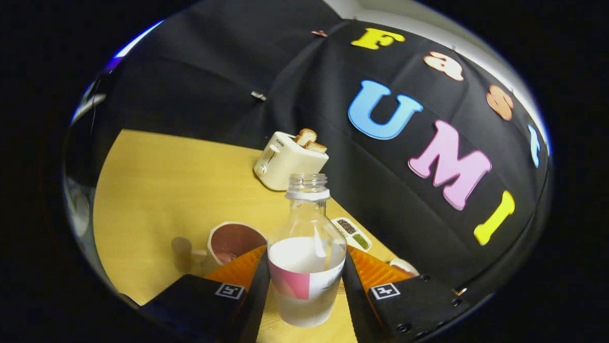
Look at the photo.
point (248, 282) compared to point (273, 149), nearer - Point (248, 282).
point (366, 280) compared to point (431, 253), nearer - Point (366, 280).
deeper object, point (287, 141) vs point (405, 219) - Point (405, 219).
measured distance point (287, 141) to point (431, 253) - 30.1 inches.
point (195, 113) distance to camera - 31.1 inches.
